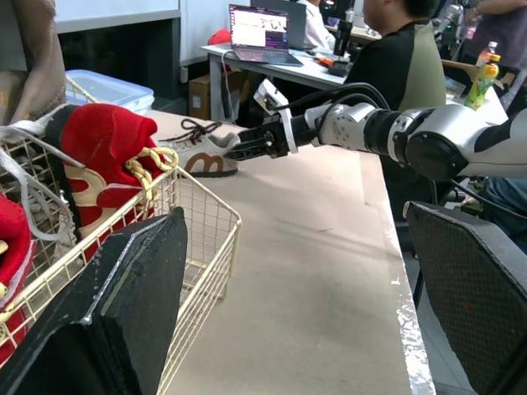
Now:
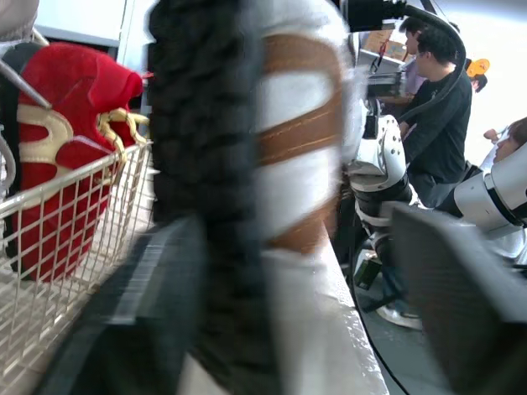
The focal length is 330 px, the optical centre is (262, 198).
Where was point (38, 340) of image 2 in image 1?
hidden
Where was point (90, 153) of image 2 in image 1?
[124, 194]
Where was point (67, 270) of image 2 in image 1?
hidden
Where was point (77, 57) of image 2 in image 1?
[97, 116]
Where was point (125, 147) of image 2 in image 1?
[153, 179]
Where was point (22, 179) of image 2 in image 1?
[81, 218]
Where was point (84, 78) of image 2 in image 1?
[104, 135]
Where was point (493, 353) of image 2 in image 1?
on the gripper
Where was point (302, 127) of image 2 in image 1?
moved
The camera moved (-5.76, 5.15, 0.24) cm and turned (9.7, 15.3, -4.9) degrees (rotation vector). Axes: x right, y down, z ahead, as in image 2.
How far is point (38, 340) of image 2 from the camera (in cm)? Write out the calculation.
Same point in image 1: hidden, so can't triangulate
Depth ≈ 22.9 cm
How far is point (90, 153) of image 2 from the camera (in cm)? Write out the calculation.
Same point in image 1: (124, 194)
Lens distortion: small
Without the rotation = (124, 194) rotated by (-9.7, -15.3, 4.9) degrees = (0, 236)
Disparity in x = 0 - 90 = -90 px
Pixels from centre = 0 - 262 = -262 px
Depth = (focal length · move right - pixels from centre · move ahead) / disparity = (330 · (-5.76) - (-262) · 0.24) / (-90) = (-1900.8 - (-62.88)) / (-90) = -1837.92 / (-90) = 20.4 cm
